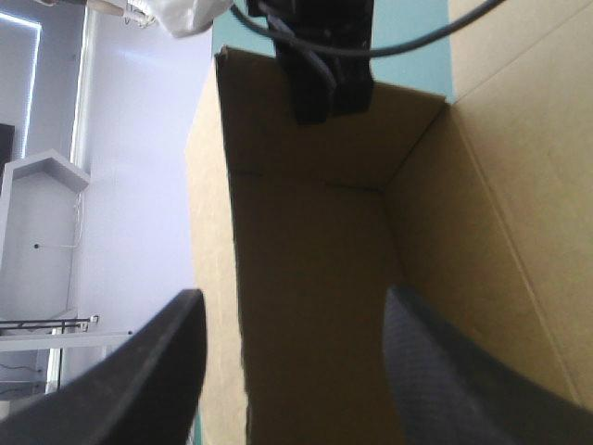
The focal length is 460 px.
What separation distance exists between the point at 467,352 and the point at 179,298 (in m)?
0.064

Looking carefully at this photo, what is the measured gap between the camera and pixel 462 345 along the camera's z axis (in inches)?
3.44

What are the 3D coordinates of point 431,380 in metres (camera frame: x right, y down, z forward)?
(0.026, 0.033, 0.085)

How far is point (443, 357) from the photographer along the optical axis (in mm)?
83

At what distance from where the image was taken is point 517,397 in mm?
70

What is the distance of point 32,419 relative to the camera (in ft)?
0.212

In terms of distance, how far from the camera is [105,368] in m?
0.080

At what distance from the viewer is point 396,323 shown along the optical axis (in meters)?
0.107

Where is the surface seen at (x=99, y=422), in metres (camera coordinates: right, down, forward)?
(-0.026, 0.030, 0.063)

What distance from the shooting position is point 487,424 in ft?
0.205

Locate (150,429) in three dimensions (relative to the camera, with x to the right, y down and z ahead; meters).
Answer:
(-0.024, 0.039, 0.078)

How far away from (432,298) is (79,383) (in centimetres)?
30.6

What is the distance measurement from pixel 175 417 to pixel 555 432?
0.226 ft

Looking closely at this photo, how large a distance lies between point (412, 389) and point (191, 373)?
0.159ft

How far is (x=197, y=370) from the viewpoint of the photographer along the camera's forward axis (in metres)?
0.109

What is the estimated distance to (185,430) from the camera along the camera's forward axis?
101 mm
